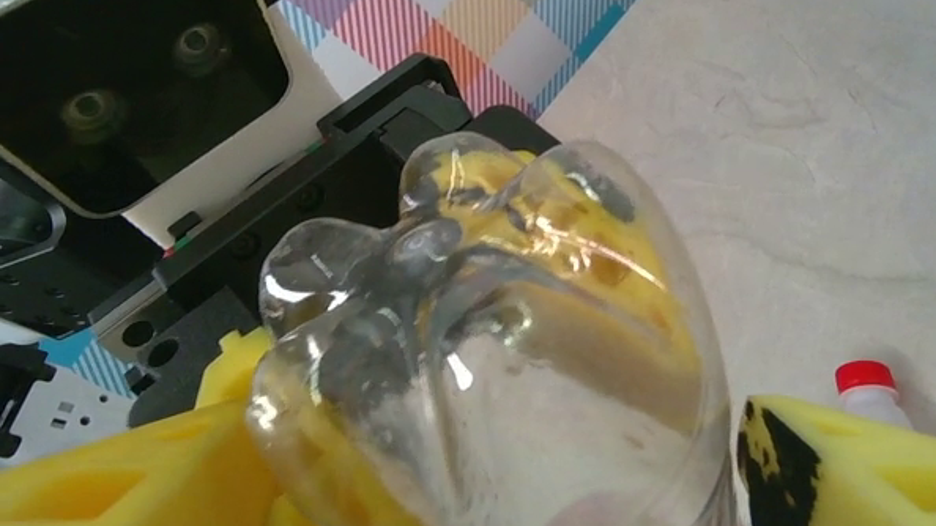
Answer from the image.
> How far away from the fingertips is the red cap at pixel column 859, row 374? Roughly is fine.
14 inches.
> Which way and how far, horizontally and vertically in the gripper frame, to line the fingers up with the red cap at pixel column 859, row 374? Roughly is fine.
Right by 8 inches, down by 7 inches.
